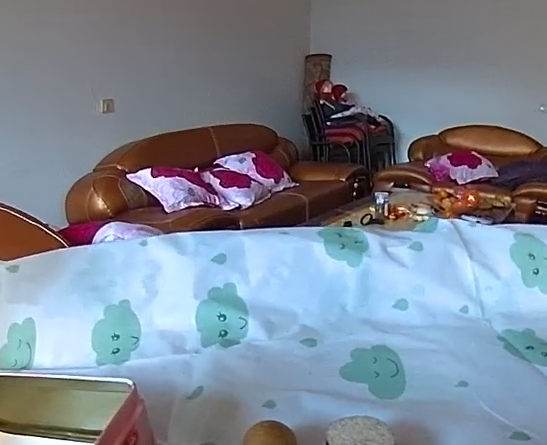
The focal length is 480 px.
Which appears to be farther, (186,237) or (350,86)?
(350,86)

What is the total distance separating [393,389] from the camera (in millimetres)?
286

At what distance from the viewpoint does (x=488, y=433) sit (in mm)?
227

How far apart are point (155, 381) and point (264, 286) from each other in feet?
0.41

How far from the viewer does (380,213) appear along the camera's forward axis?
82.06 inches

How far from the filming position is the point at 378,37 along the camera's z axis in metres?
4.45

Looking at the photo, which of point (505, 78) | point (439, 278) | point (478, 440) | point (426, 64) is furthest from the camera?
point (426, 64)

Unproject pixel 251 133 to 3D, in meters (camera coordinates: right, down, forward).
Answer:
(-0.187, -0.702, 3.753)

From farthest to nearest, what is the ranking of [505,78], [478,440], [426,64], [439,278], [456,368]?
[426,64] > [505,78] > [439,278] > [456,368] > [478,440]

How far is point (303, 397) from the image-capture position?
0.928ft

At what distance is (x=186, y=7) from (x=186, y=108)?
80.6cm

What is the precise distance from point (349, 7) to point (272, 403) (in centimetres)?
491.9

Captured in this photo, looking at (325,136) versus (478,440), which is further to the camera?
(325,136)

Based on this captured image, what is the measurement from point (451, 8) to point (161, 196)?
3260 millimetres

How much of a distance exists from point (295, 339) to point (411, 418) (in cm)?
12.9

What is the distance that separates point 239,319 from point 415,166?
353.0cm

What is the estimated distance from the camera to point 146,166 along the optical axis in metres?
2.81

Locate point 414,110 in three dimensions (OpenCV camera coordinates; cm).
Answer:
(126.6, -111.8, 438.6)

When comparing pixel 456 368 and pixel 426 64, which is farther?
pixel 426 64

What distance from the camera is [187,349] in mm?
365

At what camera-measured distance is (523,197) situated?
3.07 metres

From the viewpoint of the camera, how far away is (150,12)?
3.08m

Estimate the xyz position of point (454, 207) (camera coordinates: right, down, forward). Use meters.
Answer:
(0.826, -0.092, 2.121)
